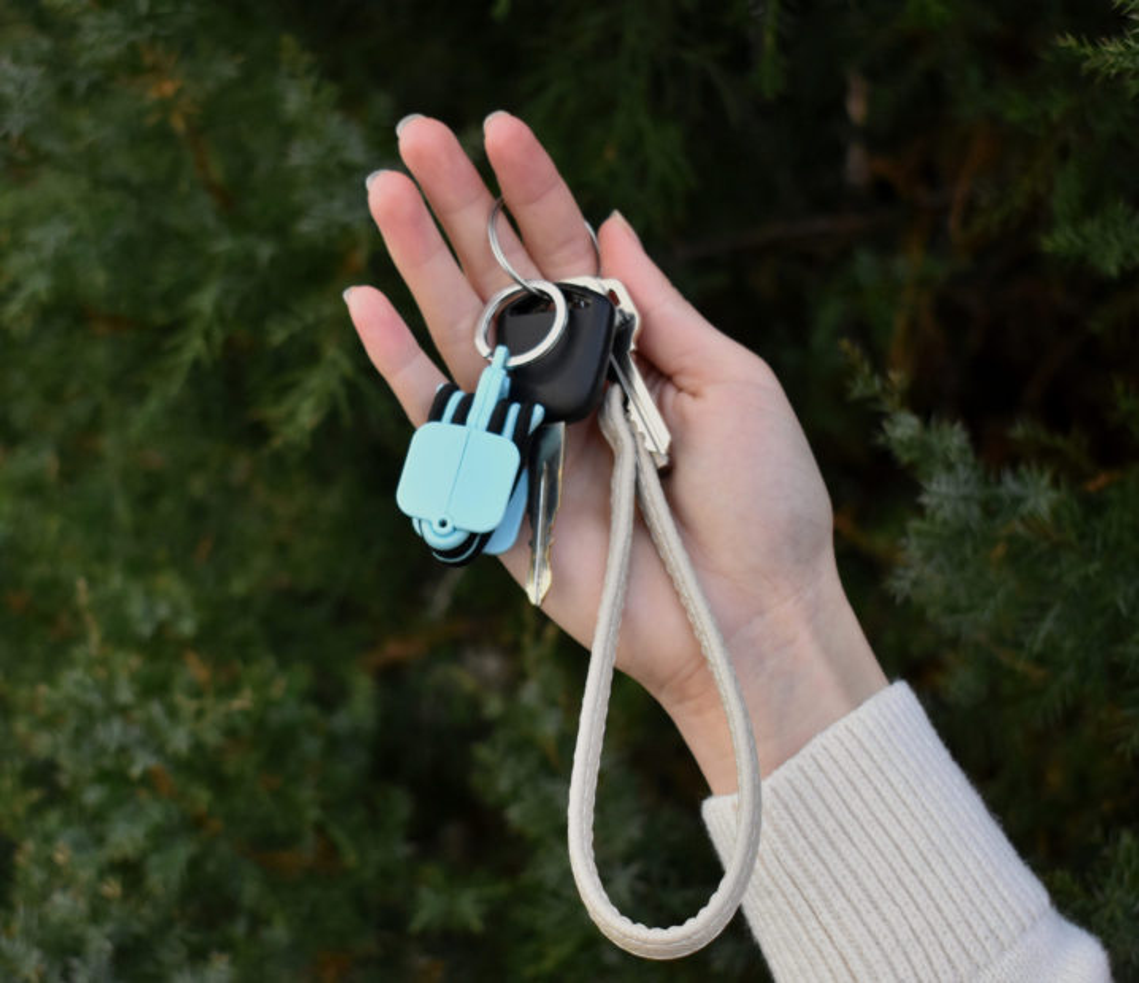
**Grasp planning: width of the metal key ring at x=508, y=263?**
~32 mm

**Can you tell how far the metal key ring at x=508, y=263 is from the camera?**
~413 mm

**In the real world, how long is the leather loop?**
~139 mm

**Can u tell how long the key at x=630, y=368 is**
~54 mm

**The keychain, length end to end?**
~198 mm

